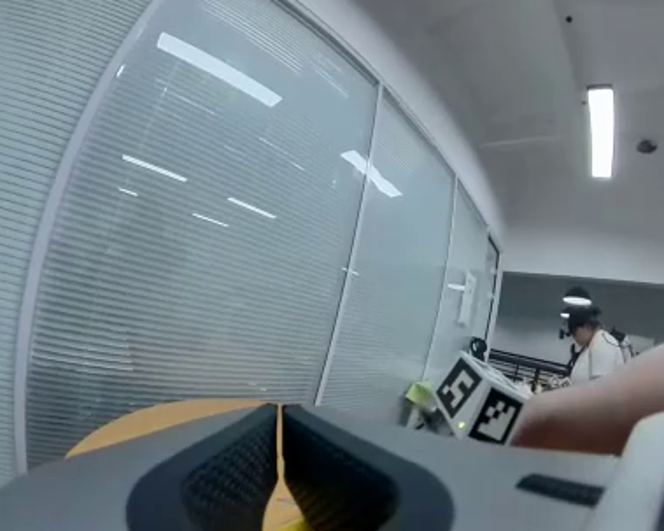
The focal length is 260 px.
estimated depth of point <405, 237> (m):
1.56
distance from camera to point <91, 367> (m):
0.51
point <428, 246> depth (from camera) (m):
1.78
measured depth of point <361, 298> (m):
1.29
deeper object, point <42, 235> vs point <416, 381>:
point <416, 381>
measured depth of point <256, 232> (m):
0.88
